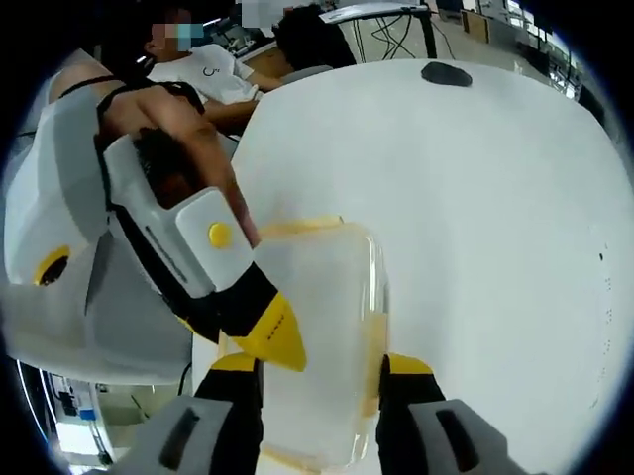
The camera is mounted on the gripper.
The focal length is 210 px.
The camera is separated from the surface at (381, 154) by 228 mm.
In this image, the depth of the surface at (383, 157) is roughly 225 mm.
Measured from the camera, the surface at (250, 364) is 83 mm away.
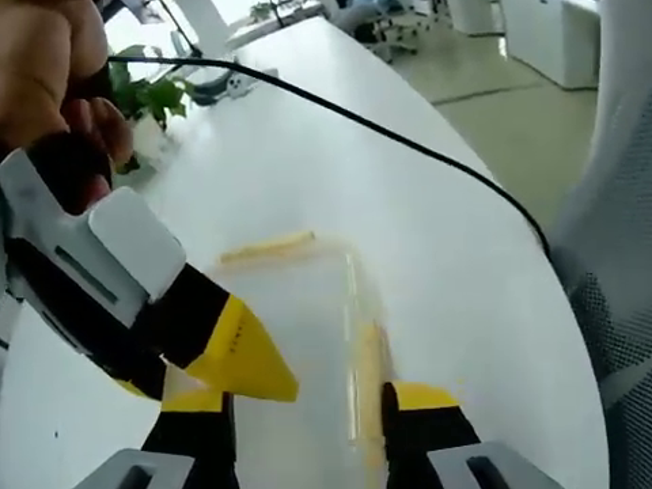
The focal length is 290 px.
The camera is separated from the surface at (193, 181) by 418 mm.
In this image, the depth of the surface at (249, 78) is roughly 597 mm.
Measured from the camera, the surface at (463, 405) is 141 mm away.
